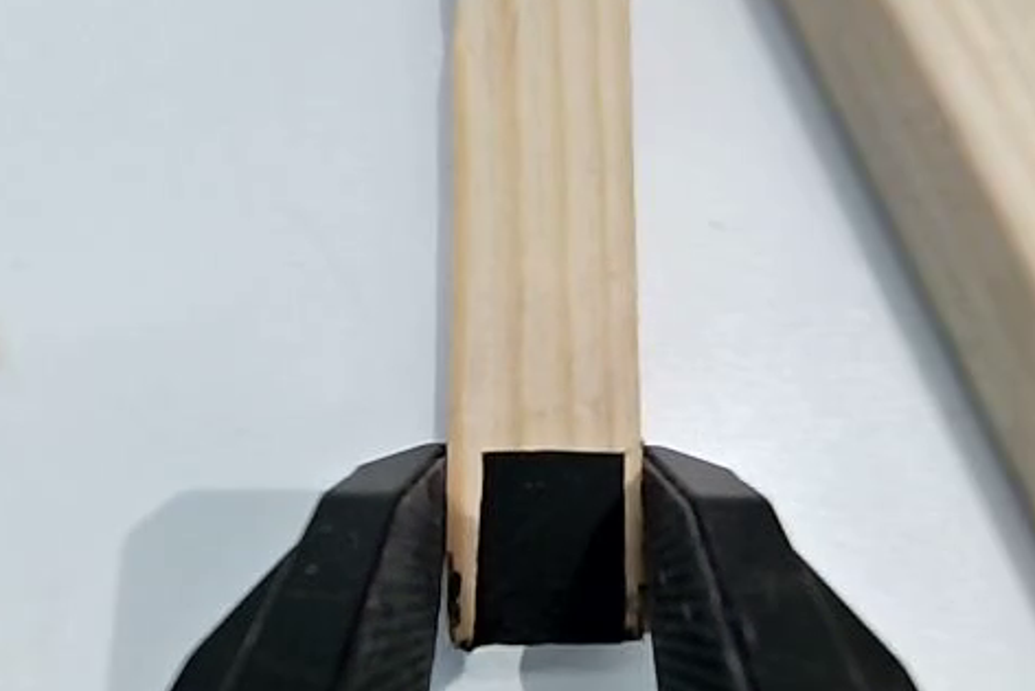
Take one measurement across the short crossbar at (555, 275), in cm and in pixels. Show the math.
True span ≈ 2.7 cm
Edge pixels: (452, 275), (634, 275)
Span in pixels = 634 - 452 = 182 px
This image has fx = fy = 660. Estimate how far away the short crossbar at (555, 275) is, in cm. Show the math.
Distance = focal length * true span / span in pixels = 660 * 2.7 / 182 = 9.8 cm
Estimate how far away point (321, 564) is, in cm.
6.7
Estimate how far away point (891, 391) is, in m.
0.12
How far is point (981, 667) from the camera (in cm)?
10.7
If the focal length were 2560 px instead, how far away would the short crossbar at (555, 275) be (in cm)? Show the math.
Distance = focal length * true span / span in pixels = 2560 * 2.7 / 182 = 38.0 cm
